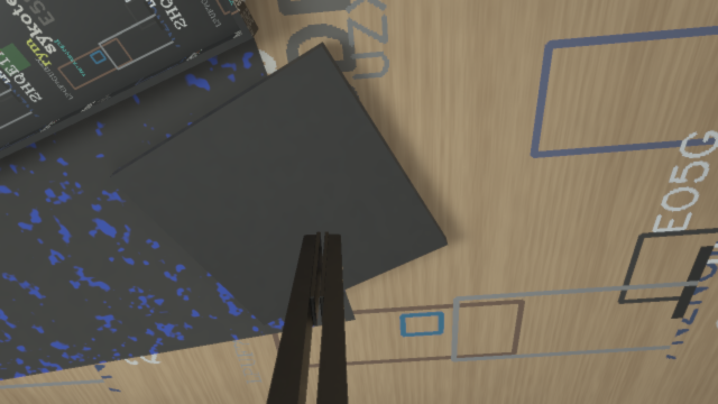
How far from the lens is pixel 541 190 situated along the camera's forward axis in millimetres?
201

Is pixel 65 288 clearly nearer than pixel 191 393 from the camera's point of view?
Yes

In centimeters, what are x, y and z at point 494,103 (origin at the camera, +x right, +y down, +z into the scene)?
(5.1, -3.7, 17.9)

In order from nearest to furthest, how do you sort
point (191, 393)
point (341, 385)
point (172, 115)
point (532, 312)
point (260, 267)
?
1. point (341, 385)
2. point (172, 115)
3. point (260, 267)
4. point (532, 312)
5. point (191, 393)

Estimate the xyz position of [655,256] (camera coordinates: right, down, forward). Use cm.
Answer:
(13.8, 2.5, 22.2)

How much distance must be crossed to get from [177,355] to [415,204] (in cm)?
16.0

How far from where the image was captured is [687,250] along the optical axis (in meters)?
0.220

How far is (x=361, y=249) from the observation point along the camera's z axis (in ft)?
0.693

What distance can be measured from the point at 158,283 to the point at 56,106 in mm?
93

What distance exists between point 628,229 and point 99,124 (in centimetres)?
22.6

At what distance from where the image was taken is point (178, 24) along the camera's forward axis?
0.158m

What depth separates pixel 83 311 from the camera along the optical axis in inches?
9.45

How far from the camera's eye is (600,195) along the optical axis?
20.3cm

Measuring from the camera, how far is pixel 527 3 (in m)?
0.159

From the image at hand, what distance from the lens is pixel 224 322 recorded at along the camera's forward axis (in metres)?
0.245

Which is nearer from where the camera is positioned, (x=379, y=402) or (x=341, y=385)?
(x=341, y=385)

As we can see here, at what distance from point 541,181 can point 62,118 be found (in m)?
0.187
